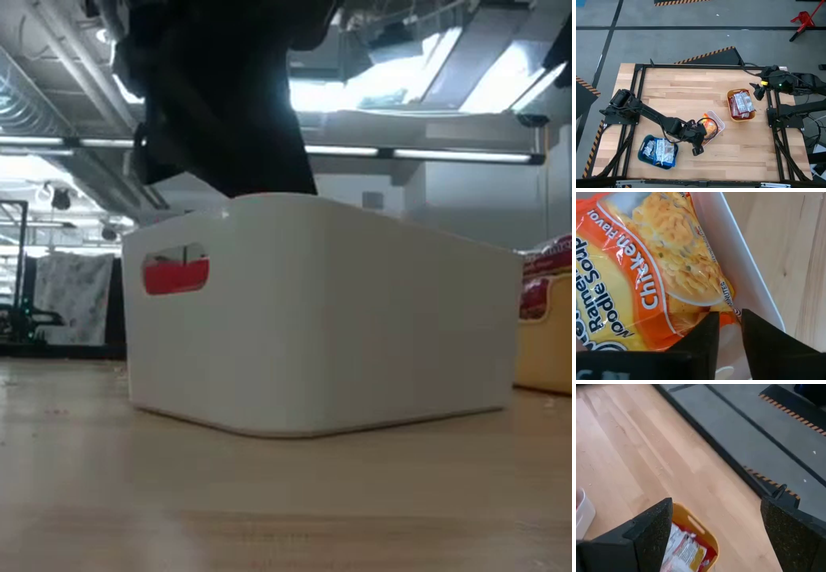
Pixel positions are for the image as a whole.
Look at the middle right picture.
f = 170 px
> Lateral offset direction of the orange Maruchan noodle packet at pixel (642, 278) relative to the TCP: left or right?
left
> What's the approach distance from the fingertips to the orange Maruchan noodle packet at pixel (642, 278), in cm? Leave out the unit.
1
